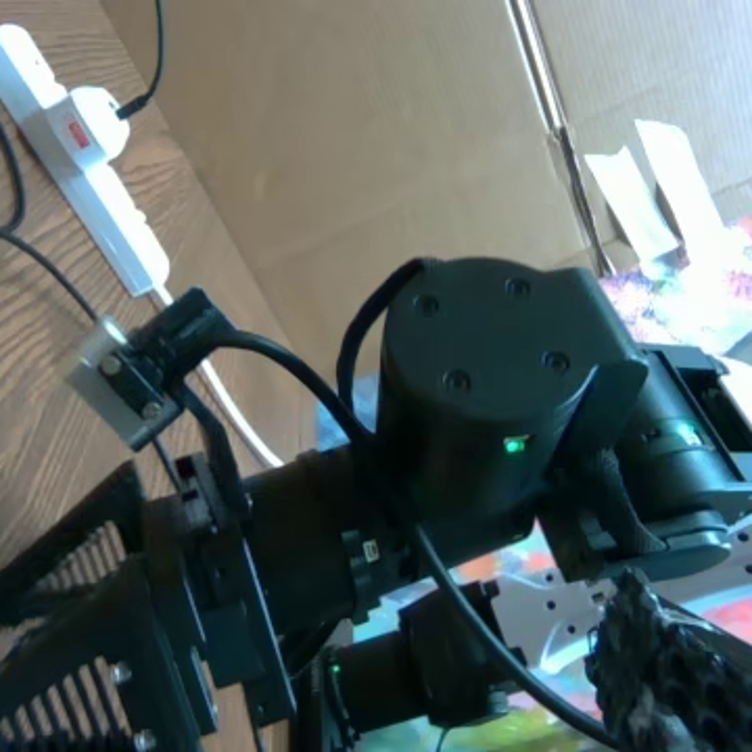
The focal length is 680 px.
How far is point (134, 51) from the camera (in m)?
0.812
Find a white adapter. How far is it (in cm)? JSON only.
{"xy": [69, 124], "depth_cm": 45.1}
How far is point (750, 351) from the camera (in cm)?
102.4
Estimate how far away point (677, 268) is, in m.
0.959
